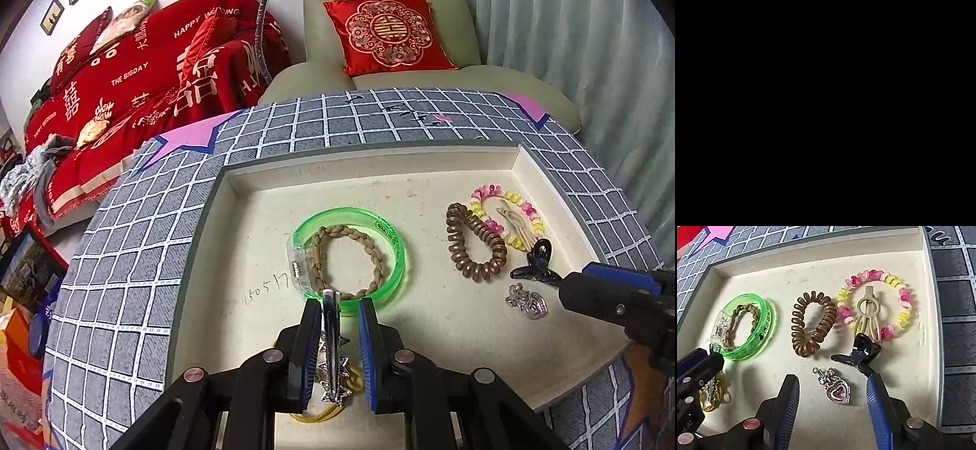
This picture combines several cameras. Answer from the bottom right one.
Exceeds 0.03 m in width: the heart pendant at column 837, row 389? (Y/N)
N.
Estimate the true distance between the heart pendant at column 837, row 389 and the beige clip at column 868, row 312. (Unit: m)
0.066
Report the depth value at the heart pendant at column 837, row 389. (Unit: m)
0.164
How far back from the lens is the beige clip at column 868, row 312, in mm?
183
